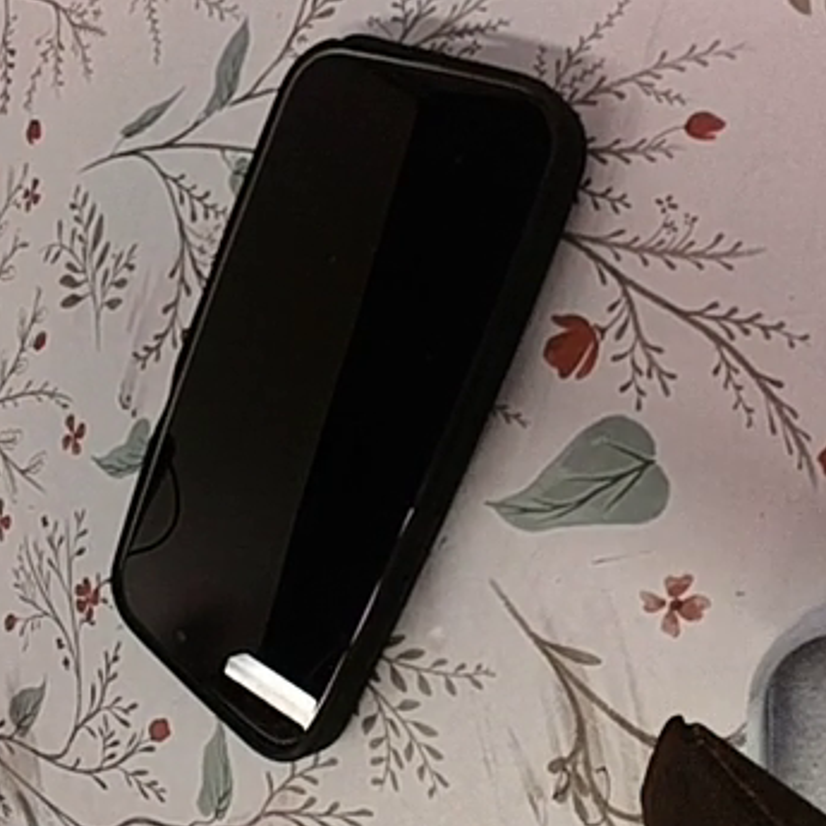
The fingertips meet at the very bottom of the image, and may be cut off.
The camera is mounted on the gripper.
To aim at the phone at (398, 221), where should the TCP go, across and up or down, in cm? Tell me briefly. Just 1.8 cm to the right and 4.8 cm up.
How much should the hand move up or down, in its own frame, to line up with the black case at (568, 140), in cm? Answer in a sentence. In the end effector's frame, the vertical correction needed to align with the black case at (568, 140) is 6.7 cm up.
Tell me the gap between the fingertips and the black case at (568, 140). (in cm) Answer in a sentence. Distance is 11.4 cm.
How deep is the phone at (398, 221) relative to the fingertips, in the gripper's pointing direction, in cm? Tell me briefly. About 9.1 cm, forward only.
